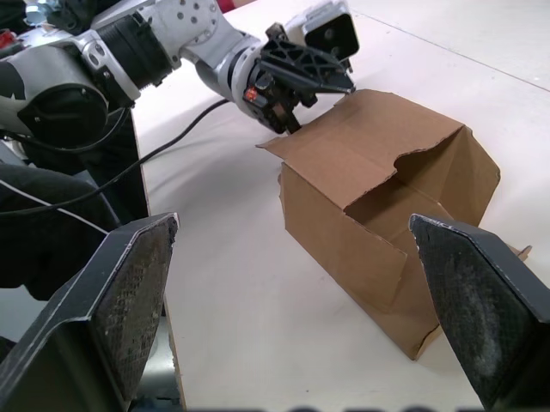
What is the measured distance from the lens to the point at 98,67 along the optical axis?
25.6 cm

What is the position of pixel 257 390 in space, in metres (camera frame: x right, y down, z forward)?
(-0.011, 0.111, 0.198)

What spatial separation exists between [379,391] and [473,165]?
14.4cm

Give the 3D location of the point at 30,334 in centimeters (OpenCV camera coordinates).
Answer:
(-4.0, 2.2, 5.4)

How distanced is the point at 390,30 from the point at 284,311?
0.391m

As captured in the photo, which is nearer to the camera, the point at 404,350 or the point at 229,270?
the point at 404,350

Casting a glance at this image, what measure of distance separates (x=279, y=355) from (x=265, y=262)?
0.070 meters

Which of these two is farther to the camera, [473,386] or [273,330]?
[273,330]

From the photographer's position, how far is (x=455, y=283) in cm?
7.8

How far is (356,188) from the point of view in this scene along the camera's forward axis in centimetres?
18.9

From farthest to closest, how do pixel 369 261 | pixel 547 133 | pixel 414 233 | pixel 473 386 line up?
pixel 547 133 > pixel 369 261 > pixel 414 233 > pixel 473 386

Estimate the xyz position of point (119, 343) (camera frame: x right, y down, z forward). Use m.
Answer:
(-0.030, 0.027, 0.064)

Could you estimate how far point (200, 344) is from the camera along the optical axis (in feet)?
0.747

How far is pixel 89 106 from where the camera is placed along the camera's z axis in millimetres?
257

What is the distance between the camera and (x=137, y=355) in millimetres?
71

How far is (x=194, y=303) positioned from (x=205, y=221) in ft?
0.254

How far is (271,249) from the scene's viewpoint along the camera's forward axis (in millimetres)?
262

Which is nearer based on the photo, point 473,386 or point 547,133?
point 473,386

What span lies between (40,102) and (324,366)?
26.5 cm

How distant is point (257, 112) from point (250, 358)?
182mm

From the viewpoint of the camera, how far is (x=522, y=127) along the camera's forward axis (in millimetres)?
271

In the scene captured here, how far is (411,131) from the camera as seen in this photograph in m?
0.211

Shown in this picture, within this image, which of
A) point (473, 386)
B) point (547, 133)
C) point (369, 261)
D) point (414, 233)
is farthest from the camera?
point (547, 133)
